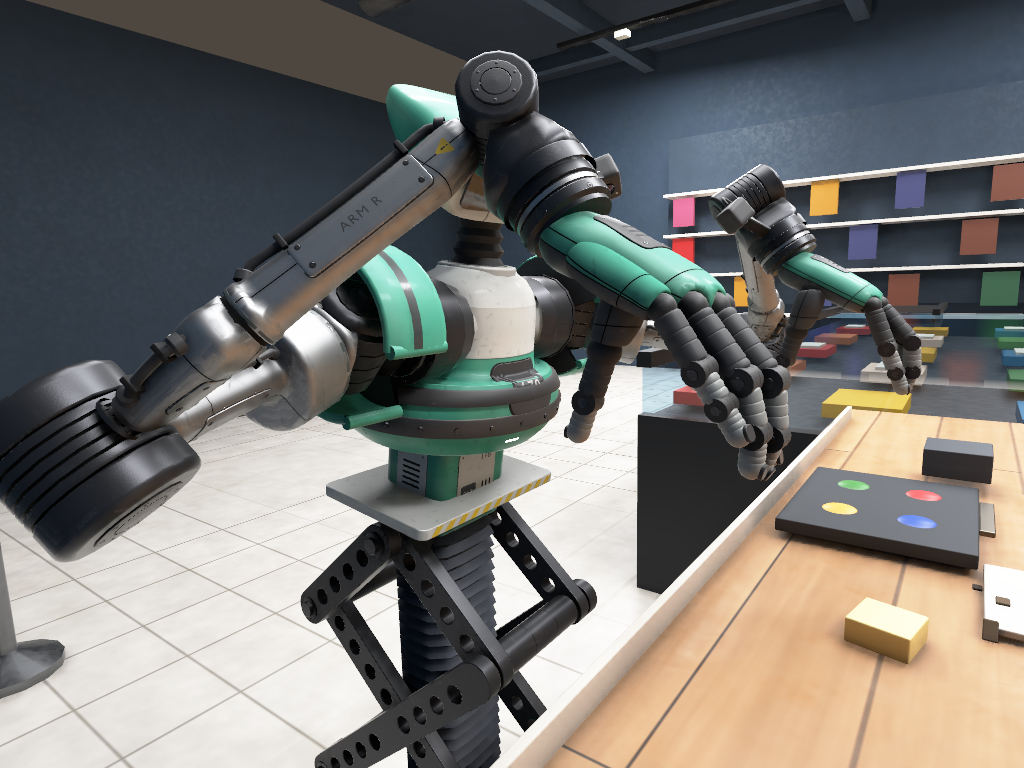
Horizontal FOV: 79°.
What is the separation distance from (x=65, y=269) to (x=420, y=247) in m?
5.46

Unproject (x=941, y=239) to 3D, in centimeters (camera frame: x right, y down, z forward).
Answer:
(446.3, -150.2, 643.5)

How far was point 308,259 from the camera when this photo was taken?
359mm

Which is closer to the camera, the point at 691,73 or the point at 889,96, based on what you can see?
the point at 889,96

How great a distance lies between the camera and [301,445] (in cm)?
488.3

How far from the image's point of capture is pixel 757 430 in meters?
0.30

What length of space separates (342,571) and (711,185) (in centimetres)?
789.6

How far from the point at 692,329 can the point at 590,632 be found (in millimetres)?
2054

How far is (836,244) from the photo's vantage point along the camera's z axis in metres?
7.01

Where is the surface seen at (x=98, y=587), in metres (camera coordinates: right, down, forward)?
(-1.725, 0.849, 2.583)

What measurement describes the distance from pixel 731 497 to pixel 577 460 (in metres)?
2.11

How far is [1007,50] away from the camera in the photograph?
241.32 inches

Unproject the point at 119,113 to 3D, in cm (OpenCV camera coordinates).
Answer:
(-446.5, -307.7, 704.5)

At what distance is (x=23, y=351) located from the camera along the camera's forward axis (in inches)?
255.49

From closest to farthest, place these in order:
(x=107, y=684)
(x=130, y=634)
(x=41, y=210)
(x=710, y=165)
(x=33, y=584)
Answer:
(x=107, y=684), (x=130, y=634), (x=33, y=584), (x=41, y=210), (x=710, y=165)

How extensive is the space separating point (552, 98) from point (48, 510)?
9898 millimetres

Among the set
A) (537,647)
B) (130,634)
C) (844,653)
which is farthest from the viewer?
(130,634)

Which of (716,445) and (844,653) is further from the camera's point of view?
(716,445)

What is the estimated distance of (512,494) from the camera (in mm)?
873

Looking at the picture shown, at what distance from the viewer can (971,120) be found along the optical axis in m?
6.16

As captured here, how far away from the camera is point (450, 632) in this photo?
2.579 ft

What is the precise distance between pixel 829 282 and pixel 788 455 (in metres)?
1.57

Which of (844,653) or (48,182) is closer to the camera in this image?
(844,653)
